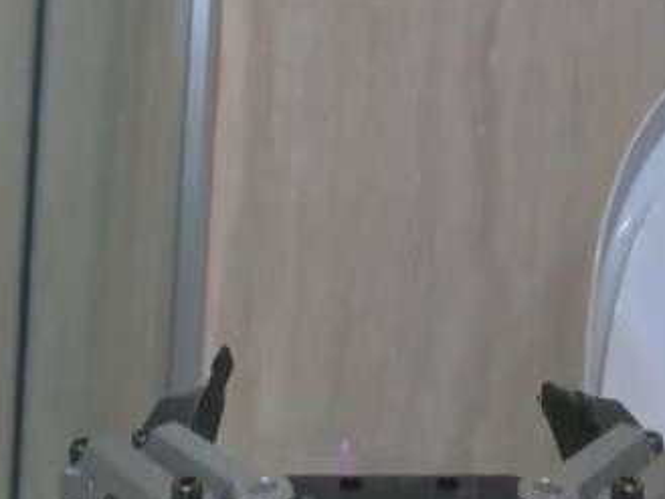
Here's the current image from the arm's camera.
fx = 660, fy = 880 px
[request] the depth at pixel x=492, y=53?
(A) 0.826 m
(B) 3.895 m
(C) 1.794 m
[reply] (A) 0.826 m
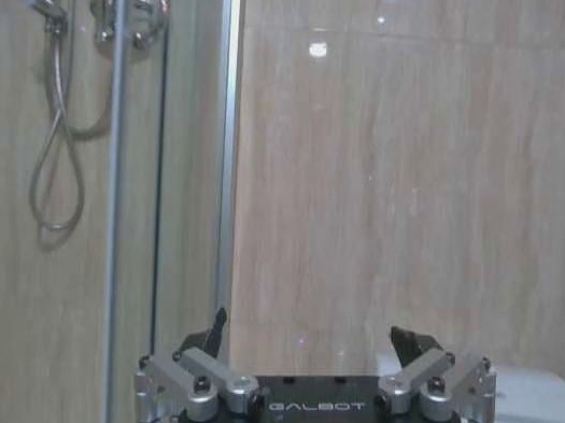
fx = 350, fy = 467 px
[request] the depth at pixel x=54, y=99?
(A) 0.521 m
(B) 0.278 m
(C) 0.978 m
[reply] (C) 0.978 m
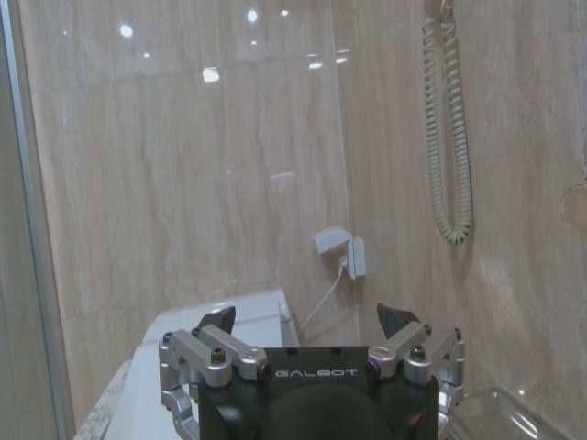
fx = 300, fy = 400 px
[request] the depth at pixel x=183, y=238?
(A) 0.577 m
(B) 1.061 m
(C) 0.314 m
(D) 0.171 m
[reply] (B) 1.061 m
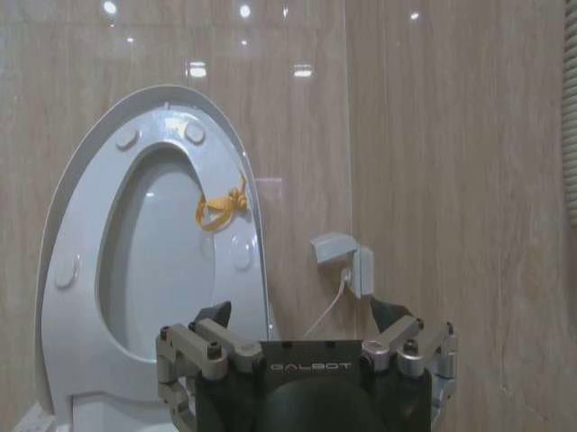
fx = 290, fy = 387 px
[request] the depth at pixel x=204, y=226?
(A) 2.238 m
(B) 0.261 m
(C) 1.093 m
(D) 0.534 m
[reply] (D) 0.534 m
